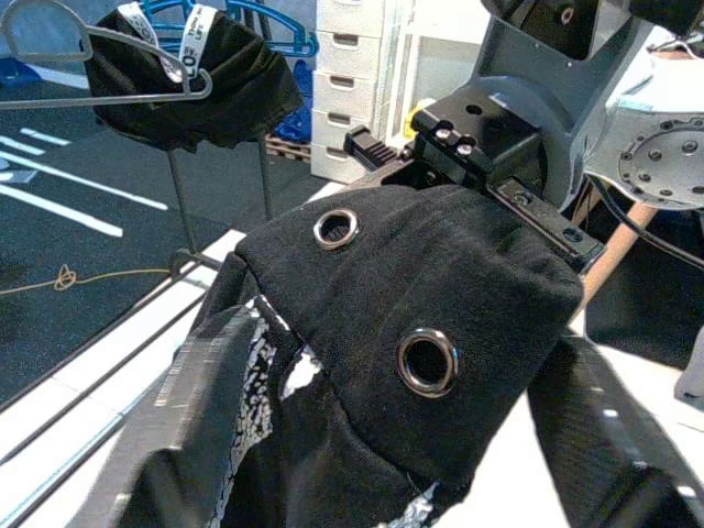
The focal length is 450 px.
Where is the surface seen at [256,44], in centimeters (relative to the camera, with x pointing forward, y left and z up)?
(74.7, 16.5, 36.5)

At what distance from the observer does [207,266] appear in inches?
41.75

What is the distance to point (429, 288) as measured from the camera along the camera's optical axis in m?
0.095

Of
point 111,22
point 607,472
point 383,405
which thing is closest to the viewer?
point 607,472

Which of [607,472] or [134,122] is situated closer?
[607,472]

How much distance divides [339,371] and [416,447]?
0.024 meters

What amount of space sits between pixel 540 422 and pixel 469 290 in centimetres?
2.8

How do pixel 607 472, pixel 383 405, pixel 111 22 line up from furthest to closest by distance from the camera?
pixel 111 22 → pixel 383 405 → pixel 607 472

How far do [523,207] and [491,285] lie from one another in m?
0.051

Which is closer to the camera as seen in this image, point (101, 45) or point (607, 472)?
point (607, 472)

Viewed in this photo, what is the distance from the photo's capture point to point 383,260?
0.351ft

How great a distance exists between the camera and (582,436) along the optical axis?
0.075 meters

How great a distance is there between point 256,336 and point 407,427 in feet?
0.152

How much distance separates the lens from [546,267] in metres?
0.088

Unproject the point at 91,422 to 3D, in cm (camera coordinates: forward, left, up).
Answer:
(91.5, 54.7, -33.9)

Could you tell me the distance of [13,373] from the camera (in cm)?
95.3

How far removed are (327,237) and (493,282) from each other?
51 millimetres

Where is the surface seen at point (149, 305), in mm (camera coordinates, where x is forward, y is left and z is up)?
(1063, 495, -108)

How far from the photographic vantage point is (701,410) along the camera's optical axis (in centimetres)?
100.8

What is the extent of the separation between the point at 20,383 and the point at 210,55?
0.801m

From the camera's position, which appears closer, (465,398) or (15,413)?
(465,398)

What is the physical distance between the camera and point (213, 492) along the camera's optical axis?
0.076 metres

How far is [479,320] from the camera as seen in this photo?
3.42 inches
